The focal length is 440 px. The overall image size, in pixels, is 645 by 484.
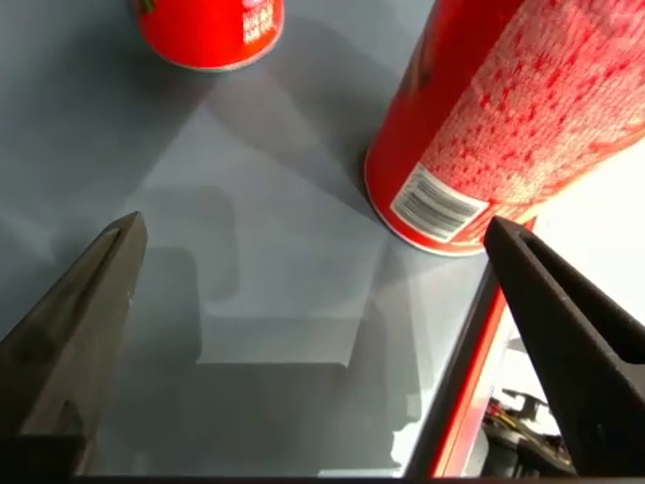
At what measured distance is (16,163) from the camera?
169 mm

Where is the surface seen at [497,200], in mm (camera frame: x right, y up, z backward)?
(53, 12, -141)

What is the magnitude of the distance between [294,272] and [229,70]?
98 mm

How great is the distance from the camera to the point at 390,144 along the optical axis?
16.0 cm

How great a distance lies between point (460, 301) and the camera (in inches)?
6.85

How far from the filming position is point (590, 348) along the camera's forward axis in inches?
3.49

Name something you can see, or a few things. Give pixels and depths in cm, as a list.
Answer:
- back can (208,31): 17.4 cm

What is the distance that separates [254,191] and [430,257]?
0.075 meters

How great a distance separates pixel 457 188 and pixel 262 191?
0.250 feet

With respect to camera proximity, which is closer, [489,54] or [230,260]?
[489,54]

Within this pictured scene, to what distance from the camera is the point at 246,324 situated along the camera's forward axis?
159 millimetres

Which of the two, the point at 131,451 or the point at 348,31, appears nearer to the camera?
the point at 131,451

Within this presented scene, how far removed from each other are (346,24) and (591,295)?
0.170 m

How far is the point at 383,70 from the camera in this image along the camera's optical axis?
0.208 m

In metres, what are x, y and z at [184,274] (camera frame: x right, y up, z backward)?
(-0.052, -0.013, -0.162)

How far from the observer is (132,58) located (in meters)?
0.194

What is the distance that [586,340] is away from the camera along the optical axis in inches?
3.54

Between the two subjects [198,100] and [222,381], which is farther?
[198,100]
